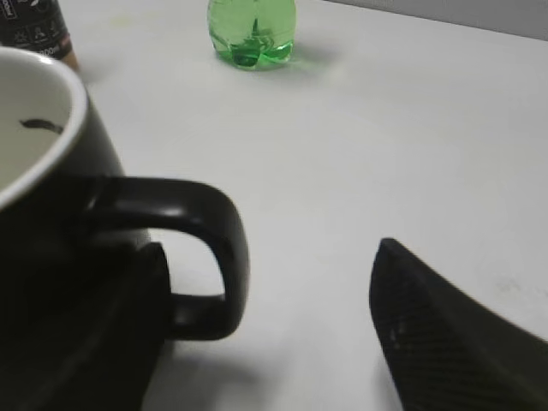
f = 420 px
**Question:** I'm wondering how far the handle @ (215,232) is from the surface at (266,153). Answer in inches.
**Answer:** Just about 5.2 in.

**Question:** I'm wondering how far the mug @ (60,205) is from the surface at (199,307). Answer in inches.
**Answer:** Just about 2.1 in.

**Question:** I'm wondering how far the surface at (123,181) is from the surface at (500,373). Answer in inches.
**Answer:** Just about 3.2 in.

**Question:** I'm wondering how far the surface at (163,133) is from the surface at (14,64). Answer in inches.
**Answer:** Just about 4.9 in.

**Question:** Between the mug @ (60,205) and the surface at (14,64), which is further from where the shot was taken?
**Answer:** The surface at (14,64) is deeper.

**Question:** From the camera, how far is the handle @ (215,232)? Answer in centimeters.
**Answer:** Maybe 9.3 cm.

